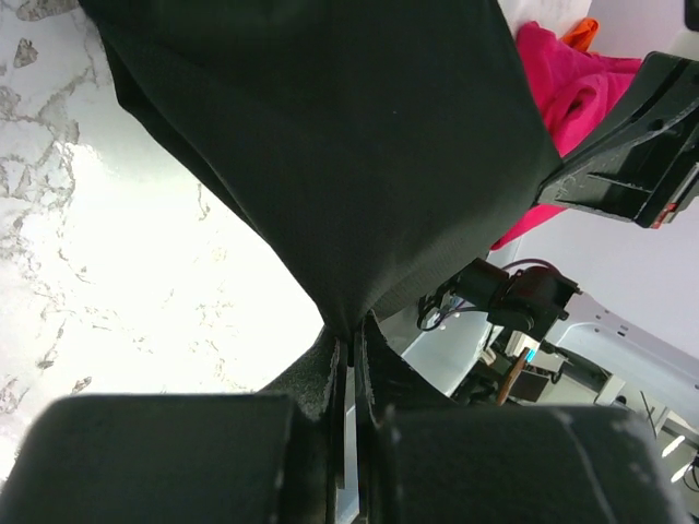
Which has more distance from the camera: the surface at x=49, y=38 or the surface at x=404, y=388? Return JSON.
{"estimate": "surface at x=49, y=38"}
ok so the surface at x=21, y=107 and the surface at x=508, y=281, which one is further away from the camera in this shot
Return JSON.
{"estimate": "surface at x=508, y=281"}
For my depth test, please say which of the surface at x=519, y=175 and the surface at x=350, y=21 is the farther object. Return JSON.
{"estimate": "surface at x=519, y=175"}
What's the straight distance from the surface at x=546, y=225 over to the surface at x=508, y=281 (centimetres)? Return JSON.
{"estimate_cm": 32.4}
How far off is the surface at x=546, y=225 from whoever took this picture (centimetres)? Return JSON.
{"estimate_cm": 82.4}
